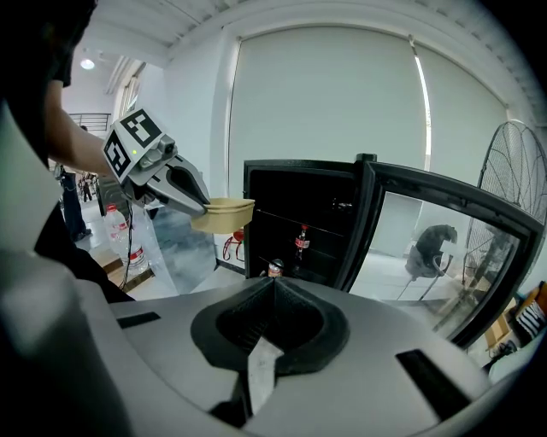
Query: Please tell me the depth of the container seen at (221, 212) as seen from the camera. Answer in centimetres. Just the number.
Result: 21.6
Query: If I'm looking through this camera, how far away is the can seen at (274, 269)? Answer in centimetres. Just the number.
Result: 52.0
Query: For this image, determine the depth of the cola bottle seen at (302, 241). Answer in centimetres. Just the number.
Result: 50.5
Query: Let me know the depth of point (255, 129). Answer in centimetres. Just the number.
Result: 104.0
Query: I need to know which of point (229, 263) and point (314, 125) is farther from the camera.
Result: point (229, 263)
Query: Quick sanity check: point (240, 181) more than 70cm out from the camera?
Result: yes
